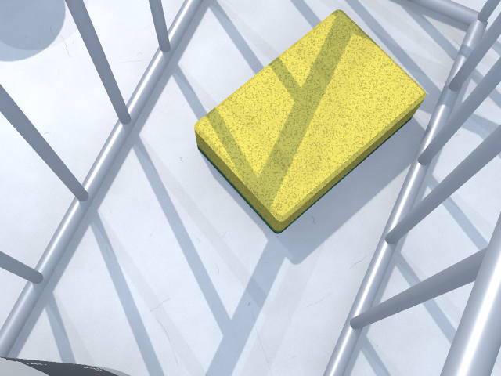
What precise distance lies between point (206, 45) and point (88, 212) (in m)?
0.12

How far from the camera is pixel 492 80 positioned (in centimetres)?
25.5

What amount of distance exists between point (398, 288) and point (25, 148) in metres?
0.21

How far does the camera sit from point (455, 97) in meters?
0.37

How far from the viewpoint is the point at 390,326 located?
34.2 cm

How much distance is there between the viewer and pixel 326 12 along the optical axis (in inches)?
15.38

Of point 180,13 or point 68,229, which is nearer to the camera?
point 68,229

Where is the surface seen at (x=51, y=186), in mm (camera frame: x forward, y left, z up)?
(359, 107, 1)

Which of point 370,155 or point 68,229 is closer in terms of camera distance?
point 68,229

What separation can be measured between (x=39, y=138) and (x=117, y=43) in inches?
5.37

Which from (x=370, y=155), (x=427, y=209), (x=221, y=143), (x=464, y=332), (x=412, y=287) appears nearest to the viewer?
(x=464, y=332)

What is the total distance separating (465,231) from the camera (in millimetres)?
357

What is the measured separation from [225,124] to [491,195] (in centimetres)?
14.9

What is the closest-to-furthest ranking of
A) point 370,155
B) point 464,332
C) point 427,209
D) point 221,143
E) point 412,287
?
point 464,332 < point 412,287 < point 427,209 < point 221,143 < point 370,155

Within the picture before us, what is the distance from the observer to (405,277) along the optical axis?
13.75 inches

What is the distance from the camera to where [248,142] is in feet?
1.09

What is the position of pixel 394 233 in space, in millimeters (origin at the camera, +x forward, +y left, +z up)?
(324, -70, -22)

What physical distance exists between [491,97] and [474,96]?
4.56 inches

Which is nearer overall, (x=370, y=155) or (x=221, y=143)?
(x=221, y=143)

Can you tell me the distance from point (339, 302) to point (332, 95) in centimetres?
10.6

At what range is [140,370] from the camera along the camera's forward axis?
33.4 centimetres

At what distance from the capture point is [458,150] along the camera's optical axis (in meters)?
0.37

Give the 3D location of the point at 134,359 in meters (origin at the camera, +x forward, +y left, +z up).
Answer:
(0.335, 0.058, -0.086)
